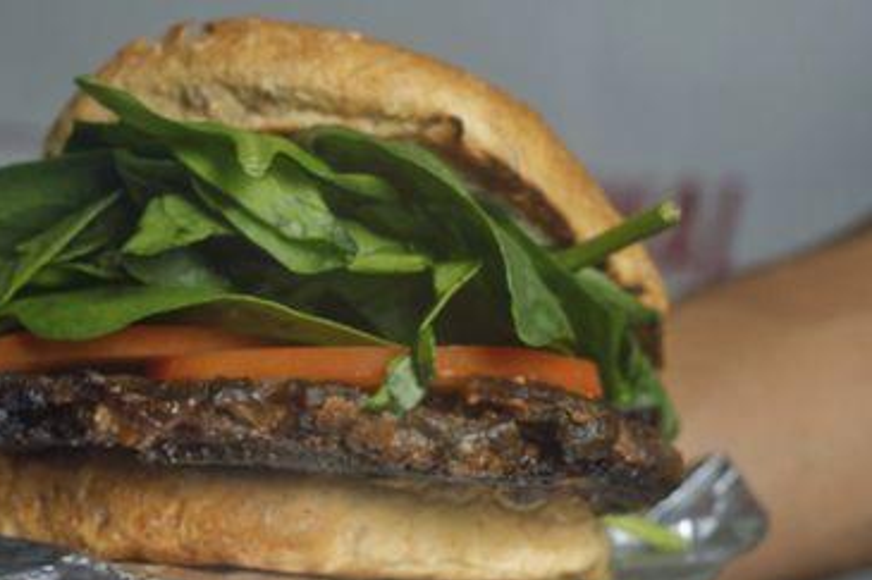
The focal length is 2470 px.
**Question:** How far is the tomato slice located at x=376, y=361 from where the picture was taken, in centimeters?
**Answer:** Approx. 38.3 centimeters

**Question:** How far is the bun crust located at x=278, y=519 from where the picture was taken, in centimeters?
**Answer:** Approx. 38.8 centimeters

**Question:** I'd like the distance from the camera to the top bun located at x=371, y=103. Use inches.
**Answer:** Approx. 15.6 inches

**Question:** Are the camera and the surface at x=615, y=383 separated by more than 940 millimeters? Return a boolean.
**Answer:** False

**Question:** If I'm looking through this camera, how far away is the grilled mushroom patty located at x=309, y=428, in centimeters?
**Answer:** Approx. 37.1 centimeters

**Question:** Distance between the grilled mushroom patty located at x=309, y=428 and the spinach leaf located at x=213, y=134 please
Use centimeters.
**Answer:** Approx. 4.9 centimeters

